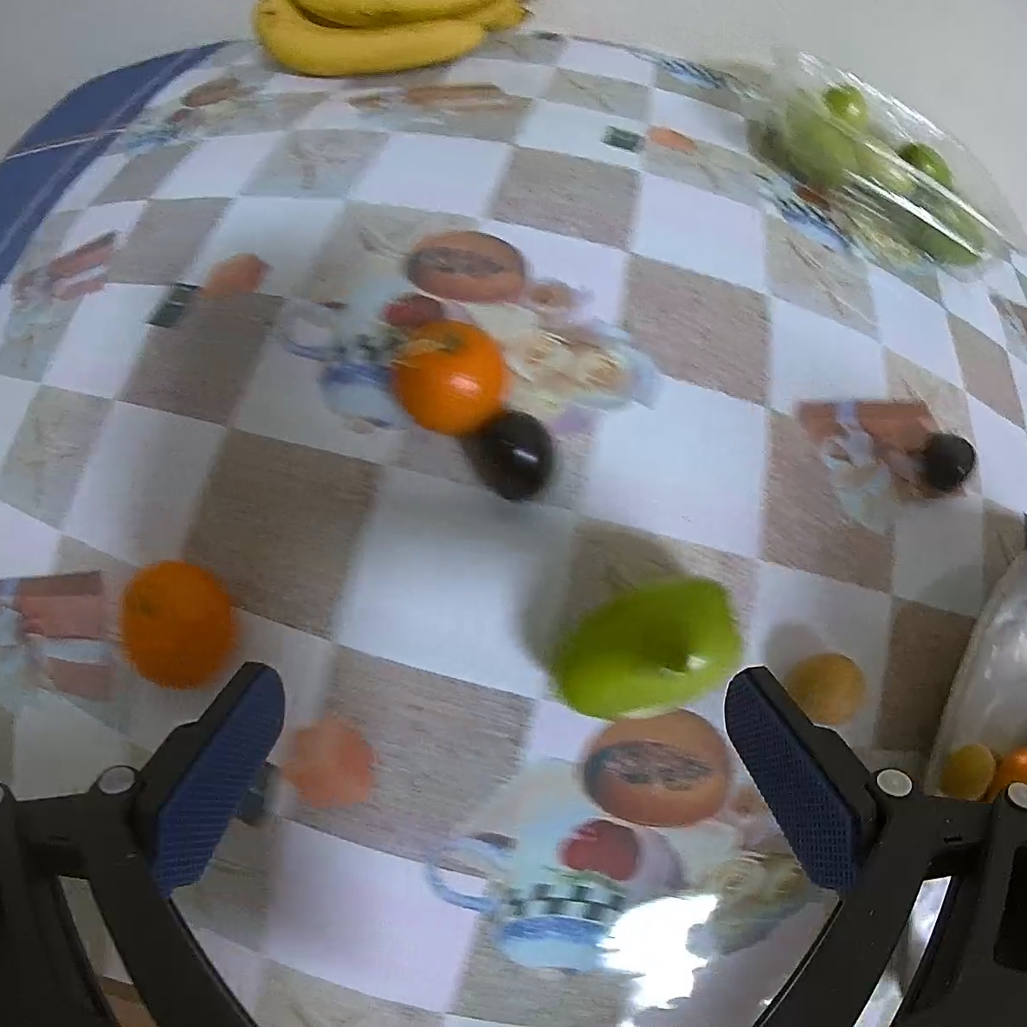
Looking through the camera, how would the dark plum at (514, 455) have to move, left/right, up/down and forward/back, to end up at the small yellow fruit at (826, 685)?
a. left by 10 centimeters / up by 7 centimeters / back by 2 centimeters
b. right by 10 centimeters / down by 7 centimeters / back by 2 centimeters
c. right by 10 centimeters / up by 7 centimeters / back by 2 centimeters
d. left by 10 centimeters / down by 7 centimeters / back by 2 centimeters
b. right by 10 centimeters / down by 7 centimeters / back by 2 centimeters
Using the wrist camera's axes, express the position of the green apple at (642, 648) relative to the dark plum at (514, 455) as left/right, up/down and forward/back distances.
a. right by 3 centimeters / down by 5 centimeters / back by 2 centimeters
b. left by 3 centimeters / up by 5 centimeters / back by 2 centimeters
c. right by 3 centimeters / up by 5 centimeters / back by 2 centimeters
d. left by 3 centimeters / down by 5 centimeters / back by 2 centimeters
a. right by 3 centimeters / down by 5 centimeters / back by 2 centimeters
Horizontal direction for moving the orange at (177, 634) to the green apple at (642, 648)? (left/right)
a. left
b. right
b. right
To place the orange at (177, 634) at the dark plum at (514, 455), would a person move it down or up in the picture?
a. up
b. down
a. up
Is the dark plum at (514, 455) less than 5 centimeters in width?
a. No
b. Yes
b. Yes
